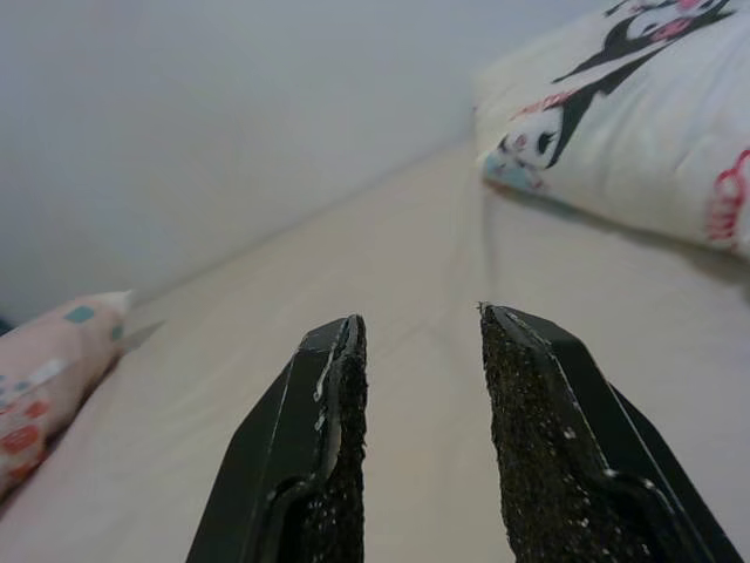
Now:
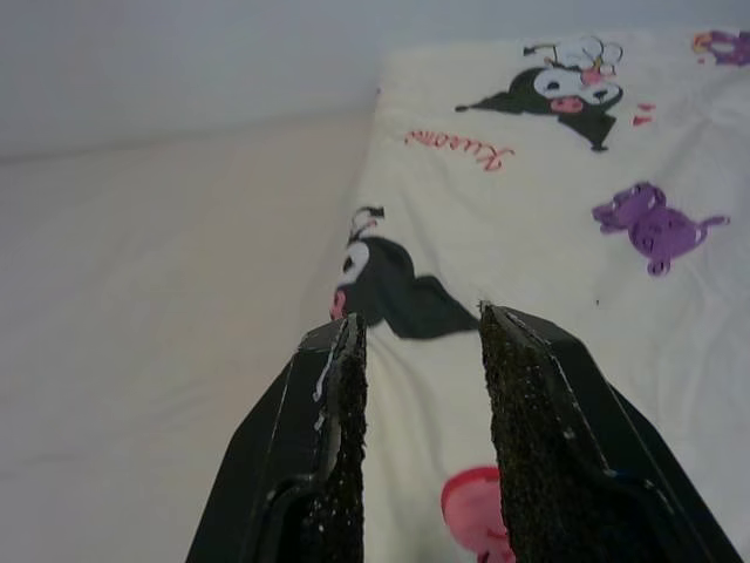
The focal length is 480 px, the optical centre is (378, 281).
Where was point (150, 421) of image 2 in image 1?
hidden
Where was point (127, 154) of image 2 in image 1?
[268, 246]
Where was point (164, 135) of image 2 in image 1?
[296, 223]
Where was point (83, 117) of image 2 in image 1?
[232, 227]
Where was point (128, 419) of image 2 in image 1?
hidden
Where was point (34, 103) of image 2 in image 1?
[196, 227]
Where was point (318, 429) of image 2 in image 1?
on the gripper
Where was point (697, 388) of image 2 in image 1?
out of view
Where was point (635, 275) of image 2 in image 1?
out of view
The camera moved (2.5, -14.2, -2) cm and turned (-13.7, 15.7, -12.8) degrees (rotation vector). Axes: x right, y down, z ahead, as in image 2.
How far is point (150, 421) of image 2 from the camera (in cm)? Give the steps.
Same point in image 1: hidden, so can't triangulate
Depth: about 45.1 cm
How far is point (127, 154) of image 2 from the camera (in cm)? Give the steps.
Same point in image 1: (268, 246)
Lens distortion: small
Corrected for the turn = (268, 246) rotated by (13.7, -15.7, 12.8) degrees = (133, 71)
Shift in y = 71 - 154 = -83 px
Pixels from centre = 71 - 281 = -210 px
Depth = (focal length * move down - pixels from centre * move ahead) / shift = (480 * (-14.2) - (-210) * (-2)) / (-83) = (-6816 - 420) / (-83) = -7236 / (-83) = 87.2 cm
